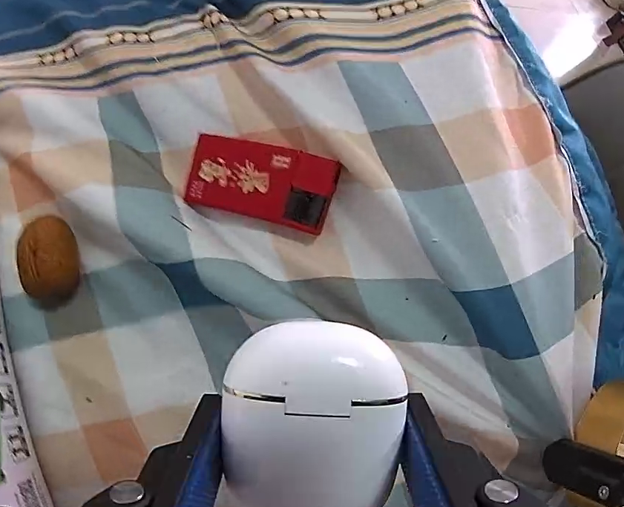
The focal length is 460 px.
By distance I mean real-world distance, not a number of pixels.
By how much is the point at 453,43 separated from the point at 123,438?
262 millimetres

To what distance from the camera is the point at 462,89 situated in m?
0.219

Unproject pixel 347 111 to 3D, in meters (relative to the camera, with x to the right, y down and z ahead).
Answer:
(0.018, -0.072, 0.222)

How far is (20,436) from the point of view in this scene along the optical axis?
6.45 inches

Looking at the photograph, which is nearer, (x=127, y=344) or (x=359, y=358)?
(x=359, y=358)

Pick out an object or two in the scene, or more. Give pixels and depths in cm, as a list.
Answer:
- walnut [48,264]: 19.0 cm
- checked blanket [276,91]: 22.2 cm
- white egg-shaped case [314,425]: 9.1 cm
- red box [262,182]: 21.3 cm

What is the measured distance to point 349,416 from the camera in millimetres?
91

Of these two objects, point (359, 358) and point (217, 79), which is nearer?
point (359, 358)

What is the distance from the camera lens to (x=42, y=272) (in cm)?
18.9

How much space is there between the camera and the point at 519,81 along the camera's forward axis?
218 millimetres

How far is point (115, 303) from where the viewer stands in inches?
7.87

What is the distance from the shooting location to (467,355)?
20.9cm

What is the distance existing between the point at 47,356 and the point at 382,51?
229mm

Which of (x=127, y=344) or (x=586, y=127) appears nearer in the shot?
(x=127, y=344)

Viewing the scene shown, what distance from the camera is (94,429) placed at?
185mm

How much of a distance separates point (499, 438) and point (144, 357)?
0.580 feet

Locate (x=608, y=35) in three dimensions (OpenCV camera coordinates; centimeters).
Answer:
(120.7, -91.8, 142.2)
